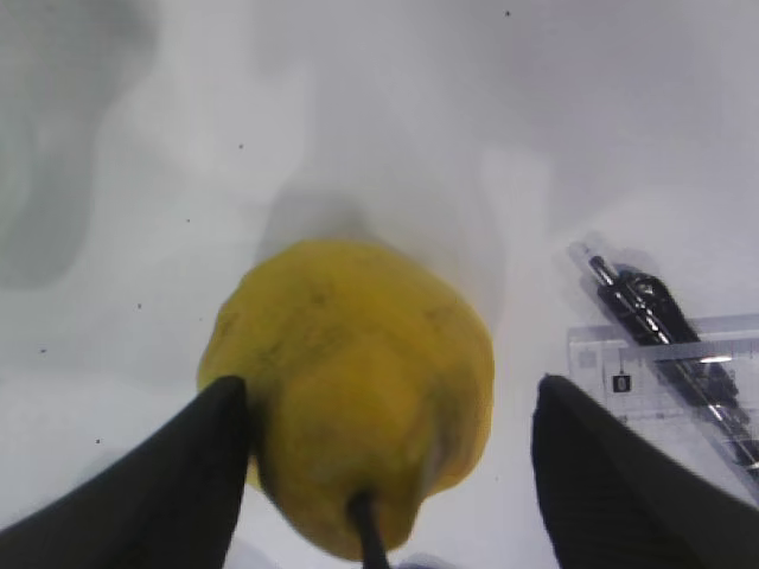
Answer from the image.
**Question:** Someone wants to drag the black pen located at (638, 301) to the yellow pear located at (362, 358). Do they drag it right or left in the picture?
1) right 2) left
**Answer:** 2) left

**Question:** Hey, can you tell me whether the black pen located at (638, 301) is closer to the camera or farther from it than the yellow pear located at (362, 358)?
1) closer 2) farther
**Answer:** 2) farther

